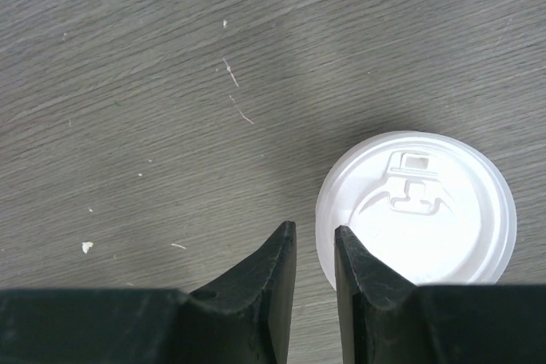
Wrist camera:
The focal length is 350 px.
With respect to the fingers, the sip lid is located on the right.
Moving straight along its axis, the tool tip reaches the level of the sip lid after 1.0 inches.
